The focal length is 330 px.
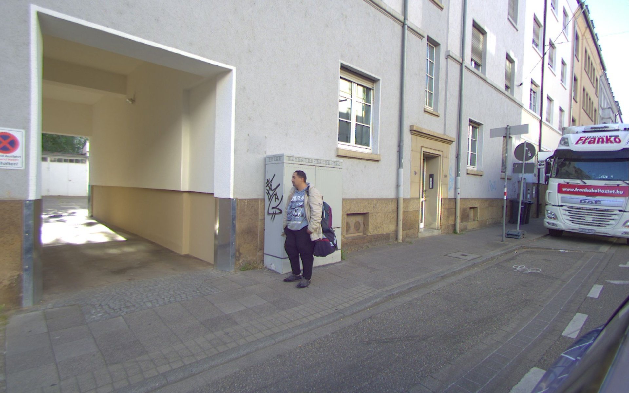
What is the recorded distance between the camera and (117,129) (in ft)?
31.7

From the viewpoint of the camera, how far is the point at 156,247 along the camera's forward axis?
22.0 ft

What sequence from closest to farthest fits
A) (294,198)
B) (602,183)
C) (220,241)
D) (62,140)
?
(294,198)
(220,241)
(602,183)
(62,140)

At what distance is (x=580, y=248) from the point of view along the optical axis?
28.9 feet

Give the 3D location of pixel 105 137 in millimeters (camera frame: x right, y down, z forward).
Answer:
(-6839, -1780, 10849)

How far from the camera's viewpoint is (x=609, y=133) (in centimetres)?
1000

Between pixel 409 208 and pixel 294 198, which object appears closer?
pixel 294 198

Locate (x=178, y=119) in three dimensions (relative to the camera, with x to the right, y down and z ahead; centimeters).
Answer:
(-254, -137, 629)

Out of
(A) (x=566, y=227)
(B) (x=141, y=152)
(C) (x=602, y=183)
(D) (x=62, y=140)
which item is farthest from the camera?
(D) (x=62, y=140)

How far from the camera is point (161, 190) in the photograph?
7.23m

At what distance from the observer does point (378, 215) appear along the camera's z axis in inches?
305

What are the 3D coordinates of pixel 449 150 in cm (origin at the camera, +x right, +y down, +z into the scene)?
(440, -128, 1028)

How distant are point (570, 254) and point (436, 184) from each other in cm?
367

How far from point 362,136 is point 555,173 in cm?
843

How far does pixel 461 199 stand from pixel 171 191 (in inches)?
348

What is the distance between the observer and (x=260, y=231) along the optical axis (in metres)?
5.44

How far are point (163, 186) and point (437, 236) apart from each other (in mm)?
7346

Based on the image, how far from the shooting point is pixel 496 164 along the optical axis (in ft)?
43.3

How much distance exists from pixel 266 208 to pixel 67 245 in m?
4.51

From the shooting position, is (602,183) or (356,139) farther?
(602,183)

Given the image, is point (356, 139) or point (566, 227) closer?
point (356, 139)

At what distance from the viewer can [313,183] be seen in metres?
4.55

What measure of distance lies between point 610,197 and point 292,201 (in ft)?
34.4
